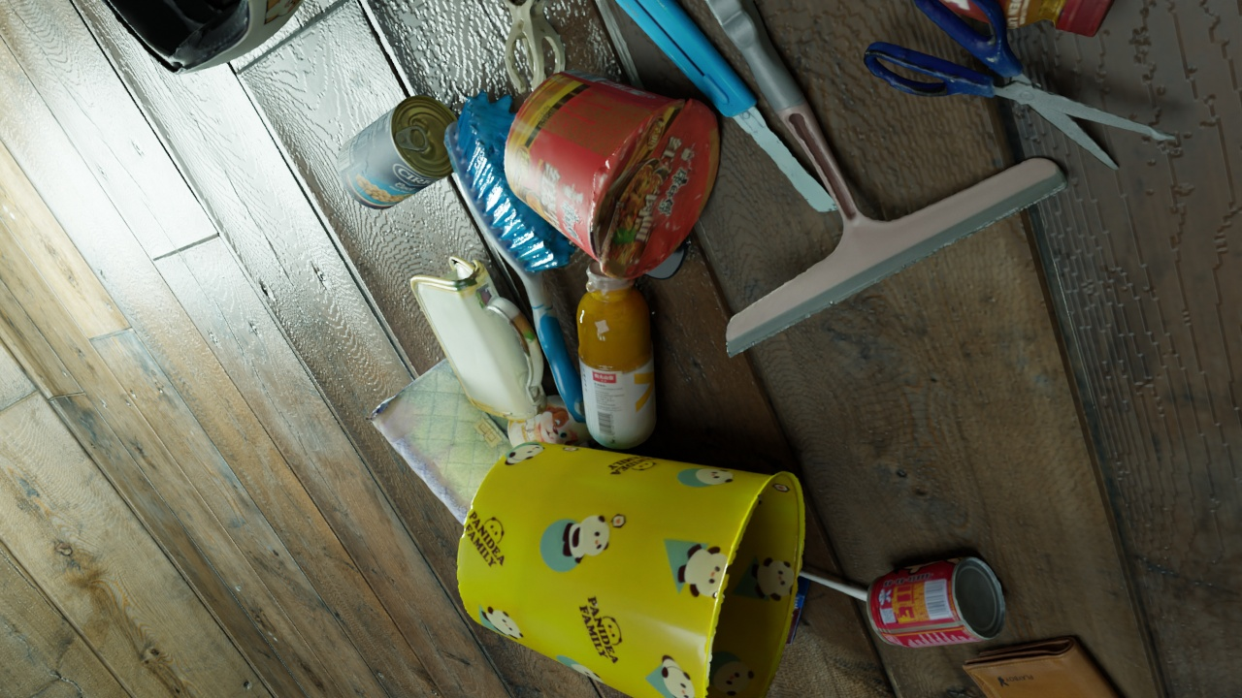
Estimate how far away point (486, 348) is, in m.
0.84
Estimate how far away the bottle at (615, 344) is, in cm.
80.5
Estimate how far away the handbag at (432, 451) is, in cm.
97.6
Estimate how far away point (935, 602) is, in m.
0.71
